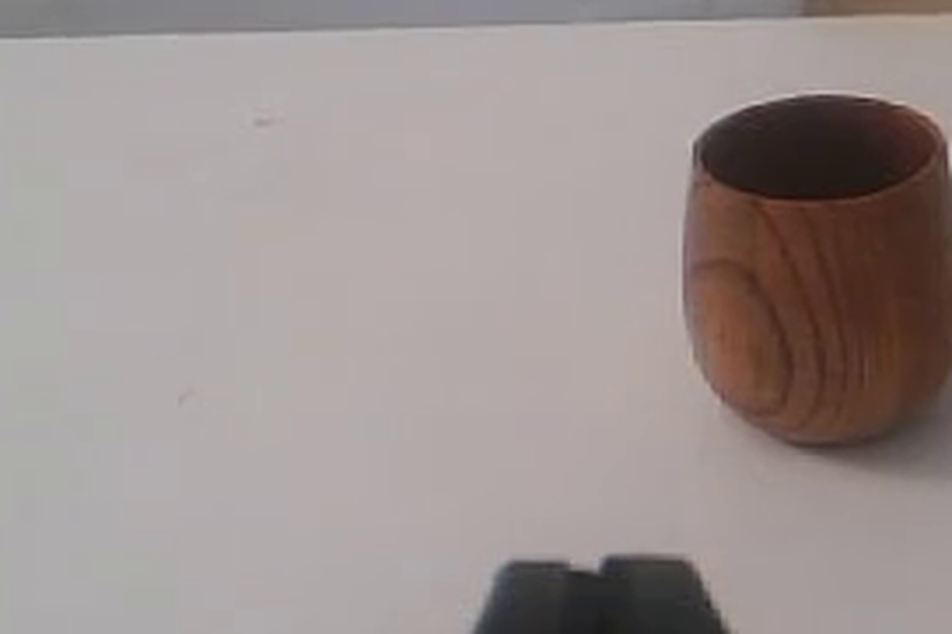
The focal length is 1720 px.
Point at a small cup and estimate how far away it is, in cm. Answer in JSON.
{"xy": [824, 264], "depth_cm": 40.1}
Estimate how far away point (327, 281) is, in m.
0.547
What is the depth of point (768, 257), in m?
0.405
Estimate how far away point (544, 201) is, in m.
0.586
